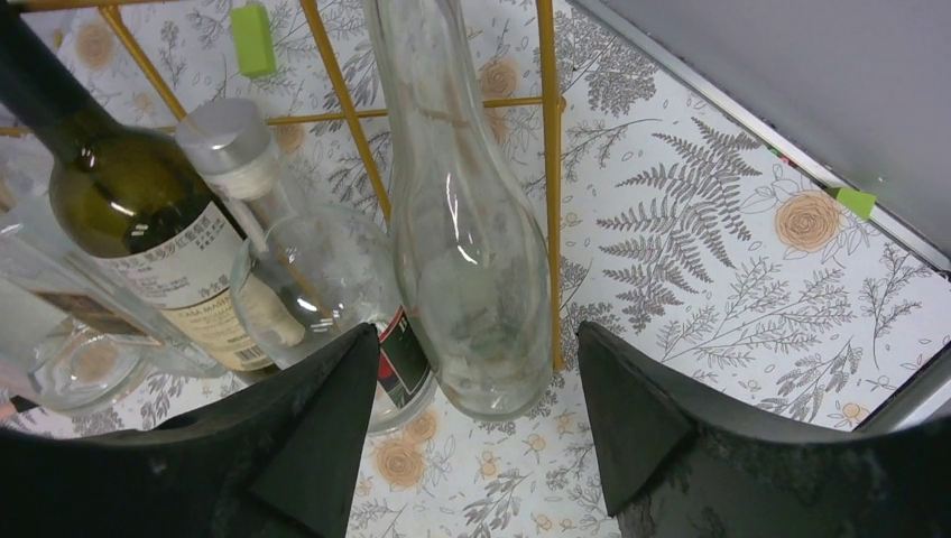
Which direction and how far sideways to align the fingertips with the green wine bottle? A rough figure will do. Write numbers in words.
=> left: six inches
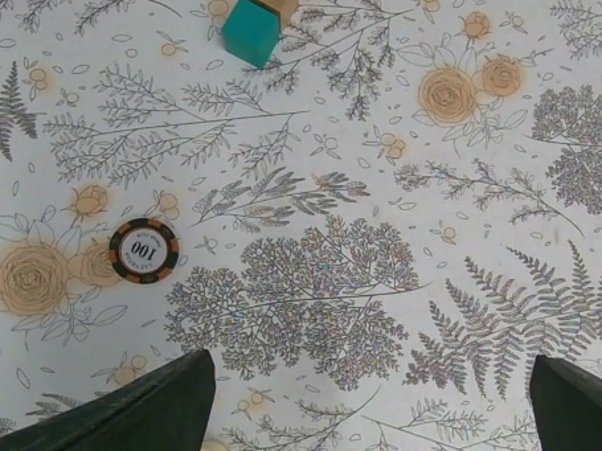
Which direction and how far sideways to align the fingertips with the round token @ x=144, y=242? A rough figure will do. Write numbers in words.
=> left: five inches
